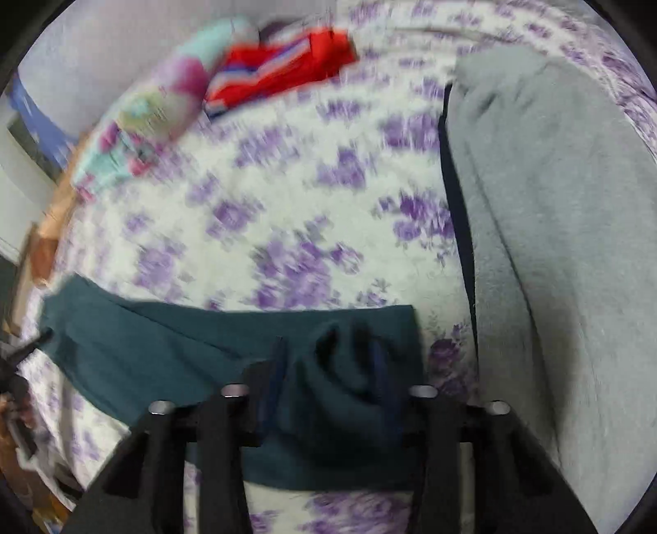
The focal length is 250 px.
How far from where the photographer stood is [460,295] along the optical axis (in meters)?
0.129

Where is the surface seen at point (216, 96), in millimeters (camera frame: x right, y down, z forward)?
(-175, -282, 285)

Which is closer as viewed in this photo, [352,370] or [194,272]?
[352,370]

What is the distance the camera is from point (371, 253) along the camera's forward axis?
6.01 inches

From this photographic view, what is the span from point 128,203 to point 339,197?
1.058 feet

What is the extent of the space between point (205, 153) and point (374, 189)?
229 millimetres

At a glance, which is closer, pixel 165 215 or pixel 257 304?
pixel 257 304

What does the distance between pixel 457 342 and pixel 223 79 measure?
0.468m

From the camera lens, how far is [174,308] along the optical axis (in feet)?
0.590

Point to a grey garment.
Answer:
(554,226)

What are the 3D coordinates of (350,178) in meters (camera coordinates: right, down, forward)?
(0.016, -0.076, 0.180)

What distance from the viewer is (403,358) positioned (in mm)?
124

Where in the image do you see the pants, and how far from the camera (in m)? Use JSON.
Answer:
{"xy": [164, 353], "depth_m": 0.166}

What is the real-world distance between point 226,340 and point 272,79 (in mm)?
344

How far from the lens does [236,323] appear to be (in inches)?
6.28

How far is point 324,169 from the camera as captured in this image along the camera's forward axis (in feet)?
0.627

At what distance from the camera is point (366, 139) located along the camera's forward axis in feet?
0.630

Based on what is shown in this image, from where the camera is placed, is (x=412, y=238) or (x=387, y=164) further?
(x=387, y=164)

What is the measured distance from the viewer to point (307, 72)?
26.2cm
